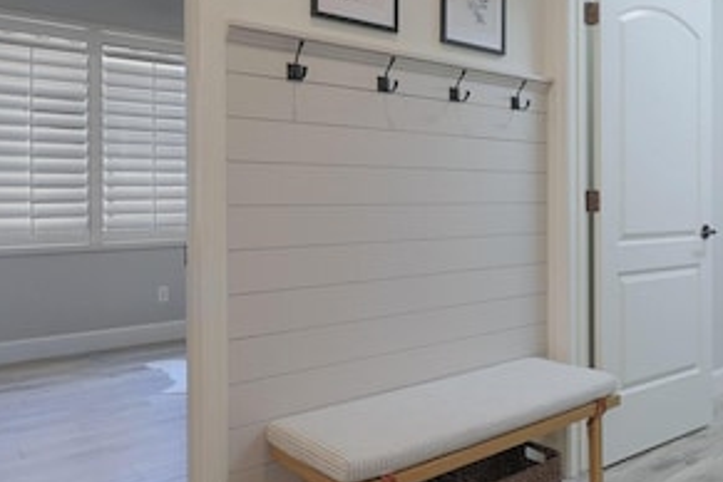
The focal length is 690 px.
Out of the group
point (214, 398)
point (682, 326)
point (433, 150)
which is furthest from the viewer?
point (682, 326)

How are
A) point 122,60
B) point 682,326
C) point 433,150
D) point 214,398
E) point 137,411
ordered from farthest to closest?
point 122,60, point 137,411, point 682,326, point 433,150, point 214,398

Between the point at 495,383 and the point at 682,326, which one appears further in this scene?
the point at 682,326

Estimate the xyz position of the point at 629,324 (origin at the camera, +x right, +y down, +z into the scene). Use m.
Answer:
(1.16, 0.36, 2.82)

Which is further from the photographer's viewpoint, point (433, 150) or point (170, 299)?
point (170, 299)

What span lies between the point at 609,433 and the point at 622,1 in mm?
1838

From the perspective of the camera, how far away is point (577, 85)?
264cm

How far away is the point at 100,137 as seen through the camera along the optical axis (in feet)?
17.7

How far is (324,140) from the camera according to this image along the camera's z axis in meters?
2.15

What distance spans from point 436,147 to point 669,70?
1363mm

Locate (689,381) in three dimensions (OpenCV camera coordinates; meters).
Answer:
(1.55, 0.67, 3.06)

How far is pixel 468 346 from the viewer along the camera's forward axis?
252 centimetres

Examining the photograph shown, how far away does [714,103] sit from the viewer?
350 centimetres

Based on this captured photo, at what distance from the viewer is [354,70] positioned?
86.1 inches

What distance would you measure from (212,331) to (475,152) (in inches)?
43.9

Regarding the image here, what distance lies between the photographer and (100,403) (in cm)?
415

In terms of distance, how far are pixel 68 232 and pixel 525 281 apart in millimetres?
3790

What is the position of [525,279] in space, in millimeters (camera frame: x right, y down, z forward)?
(668, 153, 2684)

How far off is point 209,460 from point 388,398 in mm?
552

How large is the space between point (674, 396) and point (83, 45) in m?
4.57

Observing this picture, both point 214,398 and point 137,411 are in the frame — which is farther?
point 137,411

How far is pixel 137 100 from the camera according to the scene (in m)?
5.51

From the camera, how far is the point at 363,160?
2.24 m
